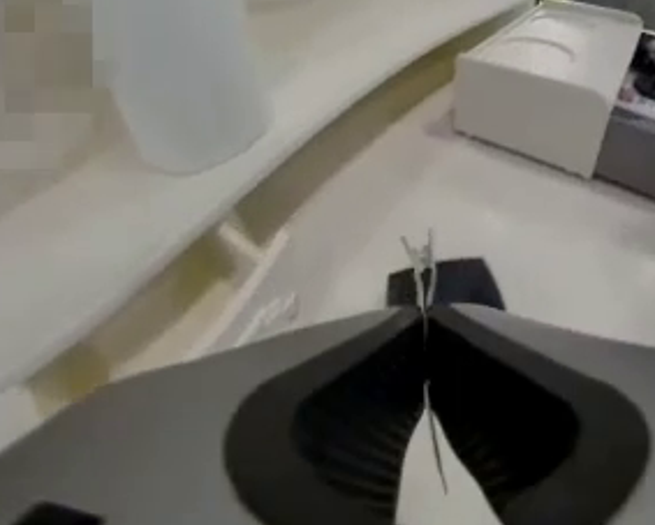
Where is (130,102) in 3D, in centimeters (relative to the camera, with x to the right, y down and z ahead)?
(-11.3, -7.9, 17.4)

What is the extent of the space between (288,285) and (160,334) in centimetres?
10.5

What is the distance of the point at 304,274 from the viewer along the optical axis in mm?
260

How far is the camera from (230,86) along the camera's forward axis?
183mm

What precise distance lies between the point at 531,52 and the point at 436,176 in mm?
154

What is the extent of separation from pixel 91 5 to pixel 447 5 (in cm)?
36.5

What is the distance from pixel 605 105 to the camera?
0.179 meters

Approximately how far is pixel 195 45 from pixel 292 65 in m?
0.134

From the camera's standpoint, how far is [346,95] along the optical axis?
23.1cm

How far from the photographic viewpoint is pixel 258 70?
199 mm

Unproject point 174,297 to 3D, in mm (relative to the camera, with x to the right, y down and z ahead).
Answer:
(-100, 26, 240)

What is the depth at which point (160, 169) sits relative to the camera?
8.17 inches

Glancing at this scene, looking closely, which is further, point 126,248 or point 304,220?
point 304,220

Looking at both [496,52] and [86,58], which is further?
[496,52]

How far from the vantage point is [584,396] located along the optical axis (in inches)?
2.47

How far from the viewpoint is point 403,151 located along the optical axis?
1.020 feet

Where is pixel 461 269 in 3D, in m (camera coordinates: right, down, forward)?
(0.080, 0.007, 0.208)

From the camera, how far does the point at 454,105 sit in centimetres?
28.2

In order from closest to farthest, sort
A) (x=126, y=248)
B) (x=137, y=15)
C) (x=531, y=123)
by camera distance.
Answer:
(x=137, y=15)
(x=126, y=248)
(x=531, y=123)

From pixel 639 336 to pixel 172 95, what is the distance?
0.989ft

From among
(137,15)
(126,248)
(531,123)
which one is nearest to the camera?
(137,15)

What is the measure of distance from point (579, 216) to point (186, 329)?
0.288 m

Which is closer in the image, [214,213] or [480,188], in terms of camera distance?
[214,213]
